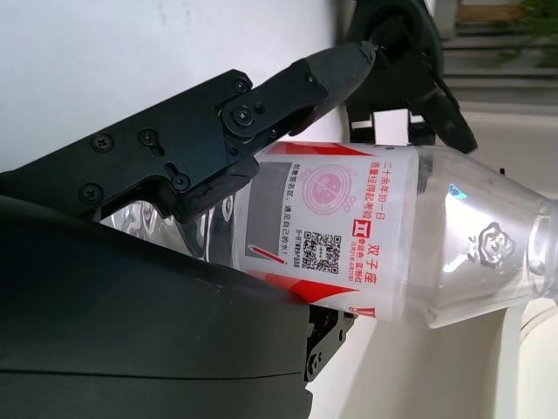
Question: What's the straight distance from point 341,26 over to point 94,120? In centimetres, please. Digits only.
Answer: 22.0

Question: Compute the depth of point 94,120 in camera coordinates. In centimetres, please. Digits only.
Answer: 12.2

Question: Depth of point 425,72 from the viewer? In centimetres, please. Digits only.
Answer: 22.6

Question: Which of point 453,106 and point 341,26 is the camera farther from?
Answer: point 341,26

